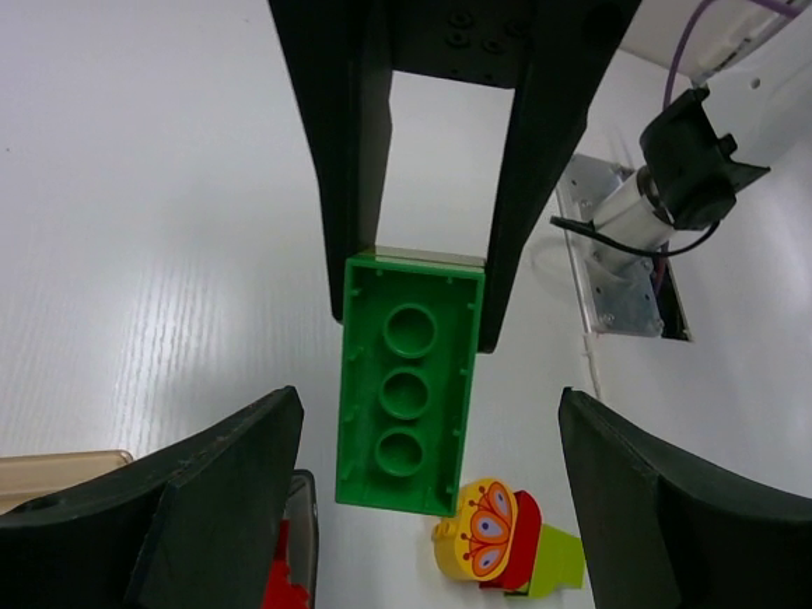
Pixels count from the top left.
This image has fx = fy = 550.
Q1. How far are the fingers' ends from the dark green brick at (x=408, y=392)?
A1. 0.5 in

